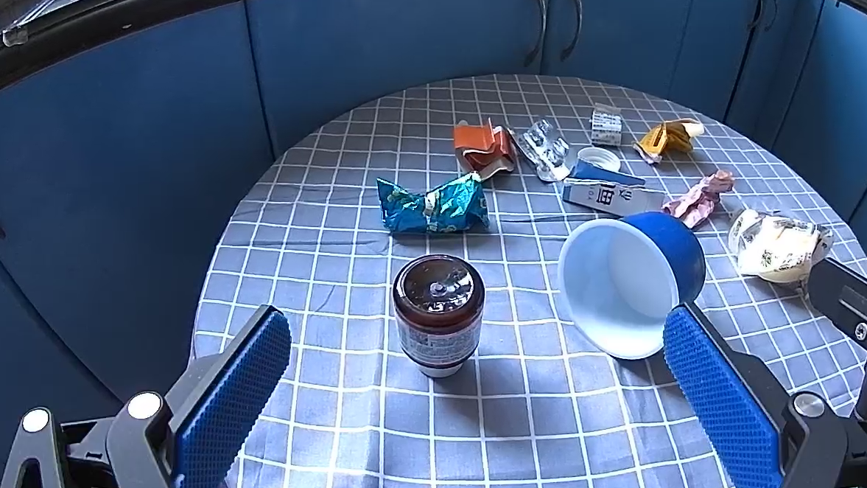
**Question:** Using pixel coordinates with the origin at the top-left corner, does the brown jar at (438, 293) have a larger x value than the blue cup?
**Answer:** no

**Question:** Would the left-right distance between the teal wrapper and the blue cup start shrinking if the teal wrapper rolled toward the right of the picture?
**Answer:** yes

